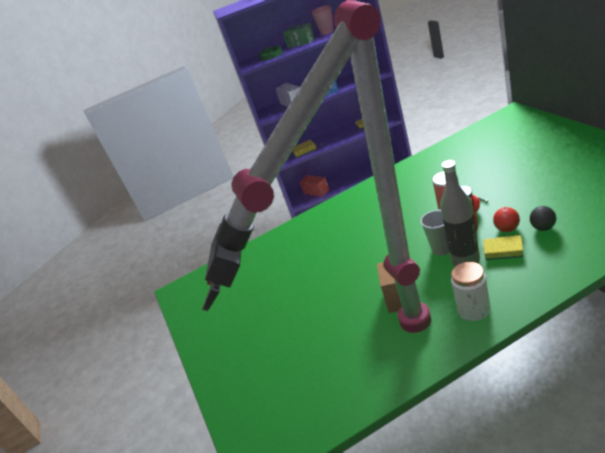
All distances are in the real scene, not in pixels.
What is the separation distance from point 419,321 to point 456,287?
0.123 meters

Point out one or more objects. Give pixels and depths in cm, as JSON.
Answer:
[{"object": "jar", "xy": [471, 291], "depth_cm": 126.2}, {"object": "bottle", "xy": [458, 219], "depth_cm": 138.3}, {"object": "cup", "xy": [435, 234], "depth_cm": 149.1}, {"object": "sponge", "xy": [503, 248], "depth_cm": 145.4}]

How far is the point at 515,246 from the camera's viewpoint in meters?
1.446

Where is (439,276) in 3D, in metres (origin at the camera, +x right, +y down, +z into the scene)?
(0.362, 0.131, 1.478)

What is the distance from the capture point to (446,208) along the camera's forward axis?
138.3cm

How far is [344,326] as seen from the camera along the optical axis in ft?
4.703

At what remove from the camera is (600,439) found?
5.690ft

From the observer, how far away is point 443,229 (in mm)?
1481

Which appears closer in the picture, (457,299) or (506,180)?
(457,299)

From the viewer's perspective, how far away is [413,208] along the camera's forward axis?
5.783 ft

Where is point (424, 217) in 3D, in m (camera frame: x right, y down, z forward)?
(0.333, -0.023, 1.534)

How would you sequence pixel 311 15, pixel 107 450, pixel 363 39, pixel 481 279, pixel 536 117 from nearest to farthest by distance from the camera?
1. pixel 363 39
2. pixel 481 279
3. pixel 536 117
4. pixel 107 450
5. pixel 311 15

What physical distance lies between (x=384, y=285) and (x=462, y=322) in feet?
0.656

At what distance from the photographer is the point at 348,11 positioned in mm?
957

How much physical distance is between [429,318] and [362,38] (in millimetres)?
691

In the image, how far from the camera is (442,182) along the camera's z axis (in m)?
1.628

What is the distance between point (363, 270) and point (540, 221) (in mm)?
486

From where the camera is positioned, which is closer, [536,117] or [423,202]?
[423,202]
